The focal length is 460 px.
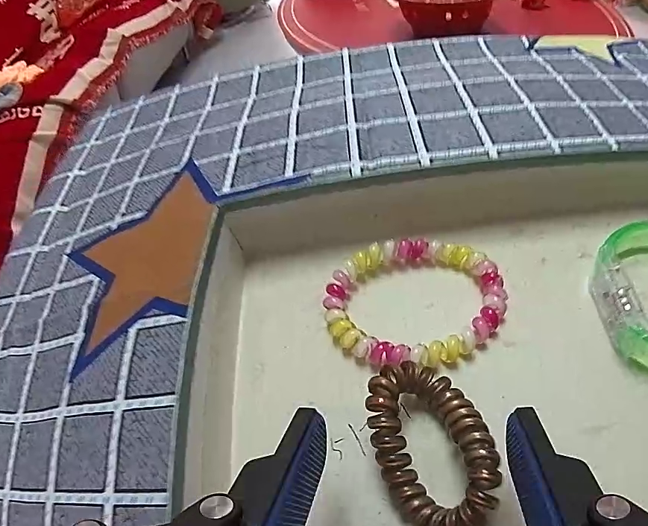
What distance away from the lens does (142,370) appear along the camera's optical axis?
0.651 ft

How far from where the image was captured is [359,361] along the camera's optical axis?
172 millimetres

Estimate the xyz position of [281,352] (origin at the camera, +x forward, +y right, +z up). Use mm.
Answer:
(185, -18, -36)

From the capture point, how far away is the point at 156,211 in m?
0.276

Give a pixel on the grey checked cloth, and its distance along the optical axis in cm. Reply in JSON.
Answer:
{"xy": [411, 112], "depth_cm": 28.8}

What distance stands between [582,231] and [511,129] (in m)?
0.096

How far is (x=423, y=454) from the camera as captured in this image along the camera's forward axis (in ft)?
0.468

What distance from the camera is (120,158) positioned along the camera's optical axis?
1.132ft

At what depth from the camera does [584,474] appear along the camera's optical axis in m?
0.075

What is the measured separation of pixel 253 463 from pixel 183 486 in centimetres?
5.1

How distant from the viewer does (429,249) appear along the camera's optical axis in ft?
0.638

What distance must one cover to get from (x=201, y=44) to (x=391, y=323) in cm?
229.2

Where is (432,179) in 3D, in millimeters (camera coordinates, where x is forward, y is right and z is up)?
(193, 46, 37)

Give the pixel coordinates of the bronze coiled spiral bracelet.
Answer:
(432, 471)

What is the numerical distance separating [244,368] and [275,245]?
0.197 feet

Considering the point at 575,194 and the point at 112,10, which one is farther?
the point at 112,10

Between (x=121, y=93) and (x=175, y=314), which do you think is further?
(x=121, y=93)

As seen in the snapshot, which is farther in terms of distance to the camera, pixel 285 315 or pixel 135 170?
pixel 135 170

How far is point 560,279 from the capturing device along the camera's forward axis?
174mm
